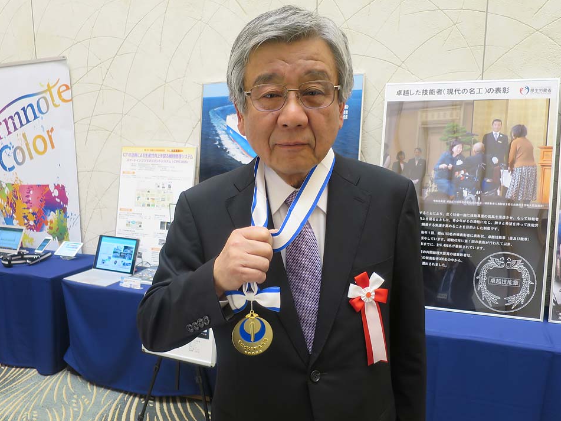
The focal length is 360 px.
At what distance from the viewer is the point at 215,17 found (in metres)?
2.73

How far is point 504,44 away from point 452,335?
5.64 feet

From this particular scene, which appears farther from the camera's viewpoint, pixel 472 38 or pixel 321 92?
pixel 472 38

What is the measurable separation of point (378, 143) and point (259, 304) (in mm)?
1885

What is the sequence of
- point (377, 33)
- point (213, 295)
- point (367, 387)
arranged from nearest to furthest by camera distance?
point (213, 295) → point (367, 387) → point (377, 33)

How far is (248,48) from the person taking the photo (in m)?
0.80

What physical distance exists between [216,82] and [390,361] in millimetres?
2366

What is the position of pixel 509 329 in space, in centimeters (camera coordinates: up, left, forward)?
(-61, -117, 184)

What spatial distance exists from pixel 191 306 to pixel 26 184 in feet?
12.0

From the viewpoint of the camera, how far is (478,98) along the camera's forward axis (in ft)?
6.89

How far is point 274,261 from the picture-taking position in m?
0.85

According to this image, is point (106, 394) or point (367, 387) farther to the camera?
point (106, 394)

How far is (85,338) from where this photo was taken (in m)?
2.66

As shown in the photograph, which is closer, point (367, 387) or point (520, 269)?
point (367, 387)

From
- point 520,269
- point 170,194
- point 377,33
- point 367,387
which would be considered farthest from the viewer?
point 170,194

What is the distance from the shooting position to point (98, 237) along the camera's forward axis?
3.29 metres

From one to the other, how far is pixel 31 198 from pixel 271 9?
2910 mm

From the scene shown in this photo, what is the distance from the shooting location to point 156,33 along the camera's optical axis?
2.91 metres

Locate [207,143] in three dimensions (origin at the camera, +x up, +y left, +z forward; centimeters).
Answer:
(52, 57, 278)

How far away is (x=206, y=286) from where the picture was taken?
0.75 metres

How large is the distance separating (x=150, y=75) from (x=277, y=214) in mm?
2575

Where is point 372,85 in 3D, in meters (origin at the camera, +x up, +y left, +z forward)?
(0.84, -0.62, 2.43)

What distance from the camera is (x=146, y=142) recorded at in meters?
3.07
